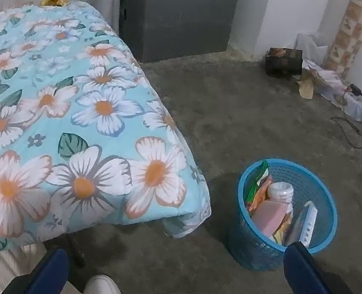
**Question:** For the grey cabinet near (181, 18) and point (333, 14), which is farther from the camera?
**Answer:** point (333, 14)

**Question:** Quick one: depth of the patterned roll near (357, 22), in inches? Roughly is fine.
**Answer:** 46

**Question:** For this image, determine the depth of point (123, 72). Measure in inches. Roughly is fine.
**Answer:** 12

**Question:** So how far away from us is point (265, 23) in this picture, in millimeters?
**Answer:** 1398

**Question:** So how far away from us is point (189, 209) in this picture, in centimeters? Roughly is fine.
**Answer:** 22

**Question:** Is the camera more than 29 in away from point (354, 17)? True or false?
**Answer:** true

